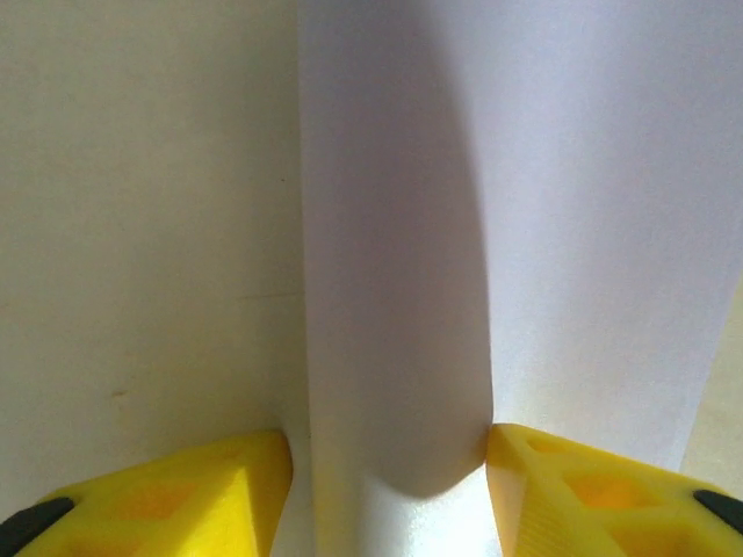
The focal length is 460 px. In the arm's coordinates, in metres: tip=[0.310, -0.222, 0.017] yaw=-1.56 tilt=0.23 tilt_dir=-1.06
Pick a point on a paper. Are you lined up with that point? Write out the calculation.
Paper: pixel (523, 167)
Where the gripper would land: (379, 447)
Gap right in the picture ≈ 0.024 m
Gap up in the picture ≈ 0.056 m
Picture right, in the arm's axes = (cos(yaw), sin(yaw)) = (cos(-1.56), sin(-1.56)) = (0.011, -1.000)
Picture up, in the arm's axes = (-sin(yaw), cos(yaw)) = (1.000, 0.011)
Move = gap right · picture right + gap up · picture up = 0.024 · (0.011, -1.000) + 0.056 · (1.000, 0.011) = (0.056, -0.023) m
New position = tip + move = (0.310, -0.222) + (0.056, -0.023) = (0.366, -0.245) m
Length of the move = √(0.056² + (-0.023)²) = 0.061 m
Lined up (within 0.02 m)? 0.061 ≥ 0.02, so no
